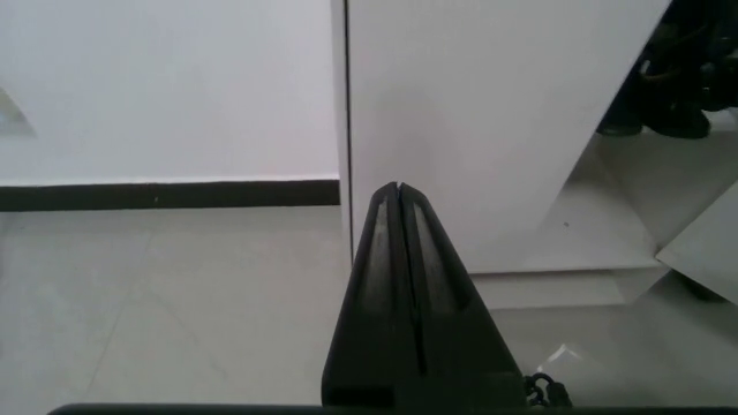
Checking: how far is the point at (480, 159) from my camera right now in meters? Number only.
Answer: 0.367
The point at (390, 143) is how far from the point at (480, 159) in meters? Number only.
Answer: 0.093
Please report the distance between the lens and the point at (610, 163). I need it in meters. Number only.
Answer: 0.612
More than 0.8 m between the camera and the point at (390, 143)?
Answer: no
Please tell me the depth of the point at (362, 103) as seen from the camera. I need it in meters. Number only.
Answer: 0.312
